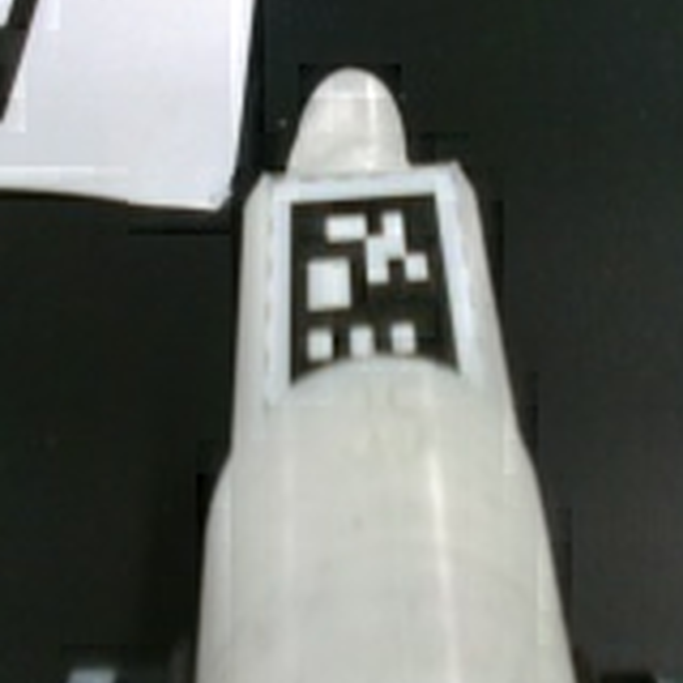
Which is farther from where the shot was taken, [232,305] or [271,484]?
[232,305]

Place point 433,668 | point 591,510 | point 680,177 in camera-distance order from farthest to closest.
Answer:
point 680,177
point 591,510
point 433,668

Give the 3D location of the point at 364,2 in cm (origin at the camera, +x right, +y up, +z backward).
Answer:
(0.5, 4.4, -15.7)

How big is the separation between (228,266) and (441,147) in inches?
1.83

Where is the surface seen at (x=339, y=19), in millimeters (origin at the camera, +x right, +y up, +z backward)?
(0, 41, -154)

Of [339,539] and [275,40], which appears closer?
[339,539]

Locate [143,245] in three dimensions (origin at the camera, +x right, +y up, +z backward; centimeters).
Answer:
(-3.9, 1.0, -13.1)

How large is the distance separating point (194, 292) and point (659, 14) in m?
0.110

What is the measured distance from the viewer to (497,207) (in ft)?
0.444

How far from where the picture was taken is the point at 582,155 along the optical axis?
0.459ft

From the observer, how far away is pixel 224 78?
147mm

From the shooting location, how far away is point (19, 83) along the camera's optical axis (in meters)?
0.145

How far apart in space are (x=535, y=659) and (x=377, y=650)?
0.017m

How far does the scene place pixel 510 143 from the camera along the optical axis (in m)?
0.141

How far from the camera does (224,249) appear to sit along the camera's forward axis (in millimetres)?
131

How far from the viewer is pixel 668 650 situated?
104 millimetres

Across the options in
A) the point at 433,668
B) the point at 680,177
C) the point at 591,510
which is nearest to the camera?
the point at 433,668

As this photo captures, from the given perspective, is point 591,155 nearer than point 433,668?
No

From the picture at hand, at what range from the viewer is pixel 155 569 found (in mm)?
108

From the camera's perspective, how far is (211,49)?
0.150 metres

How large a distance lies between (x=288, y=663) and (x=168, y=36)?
0.108 metres

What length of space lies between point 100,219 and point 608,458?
9.8 cm

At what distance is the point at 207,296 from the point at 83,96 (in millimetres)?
42
